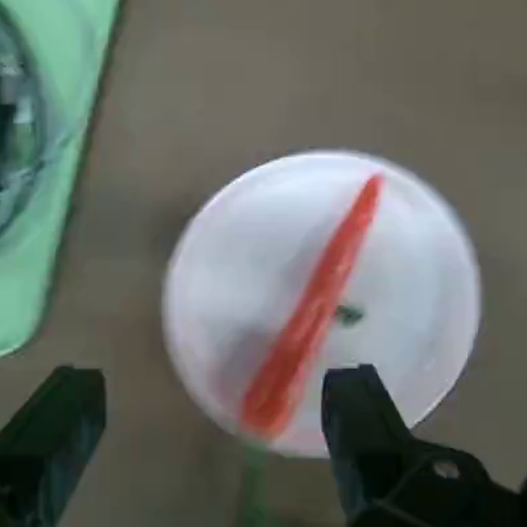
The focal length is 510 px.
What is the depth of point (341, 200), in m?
0.306
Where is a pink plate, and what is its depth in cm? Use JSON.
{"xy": [419, 238], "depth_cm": 30.8}
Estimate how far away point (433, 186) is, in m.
0.314
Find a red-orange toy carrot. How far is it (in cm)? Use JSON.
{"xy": [320, 288], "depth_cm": 30.5}
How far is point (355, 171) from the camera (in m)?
0.301
